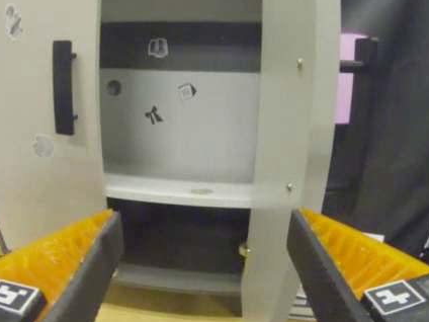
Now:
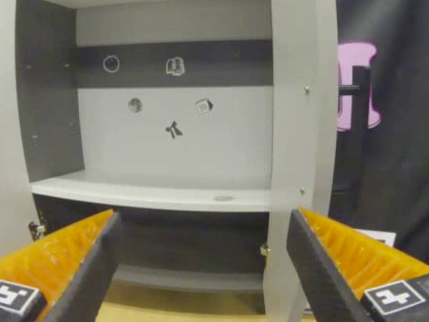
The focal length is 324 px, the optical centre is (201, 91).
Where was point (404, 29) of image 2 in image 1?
[401, 24]
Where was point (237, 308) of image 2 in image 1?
[212, 309]
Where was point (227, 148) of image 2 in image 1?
[208, 138]
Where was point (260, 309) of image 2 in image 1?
[236, 311]
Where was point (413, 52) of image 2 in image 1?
[410, 47]
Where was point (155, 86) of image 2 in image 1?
[136, 68]
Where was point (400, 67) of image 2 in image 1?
[396, 62]
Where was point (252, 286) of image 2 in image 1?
[228, 286]
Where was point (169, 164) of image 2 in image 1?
[147, 152]
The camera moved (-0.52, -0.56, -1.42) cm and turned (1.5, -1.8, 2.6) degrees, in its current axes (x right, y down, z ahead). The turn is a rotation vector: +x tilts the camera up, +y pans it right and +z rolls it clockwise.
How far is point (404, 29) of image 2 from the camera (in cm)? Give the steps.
In image 1: (401, 24)
Lens distortion: too large to triangulate
Depth ~ 28.1 cm
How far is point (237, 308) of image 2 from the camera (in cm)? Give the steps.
In image 1: (212, 309)
Lens distortion: too large to triangulate
Depth ~ 18.4 cm
